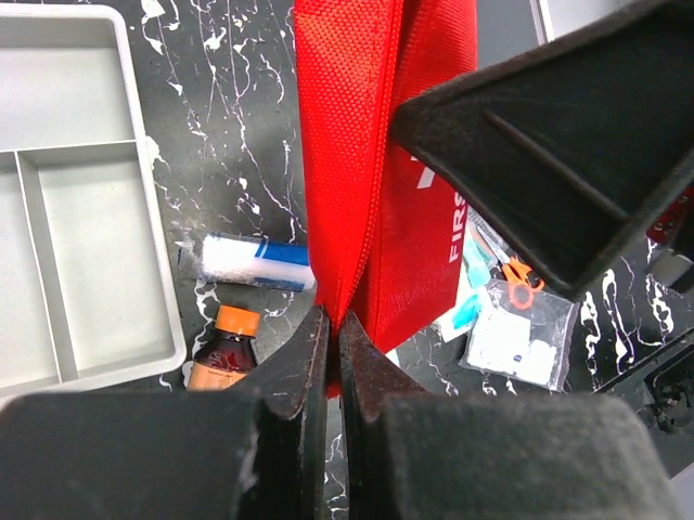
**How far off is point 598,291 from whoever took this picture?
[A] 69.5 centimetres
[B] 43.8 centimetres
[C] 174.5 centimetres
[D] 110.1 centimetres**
[B]

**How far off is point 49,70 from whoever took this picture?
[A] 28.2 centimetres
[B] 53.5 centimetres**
[A]

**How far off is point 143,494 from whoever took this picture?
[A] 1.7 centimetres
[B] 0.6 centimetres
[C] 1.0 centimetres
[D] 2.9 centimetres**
[D]

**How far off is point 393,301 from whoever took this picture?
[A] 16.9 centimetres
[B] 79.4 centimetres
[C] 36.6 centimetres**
[A]

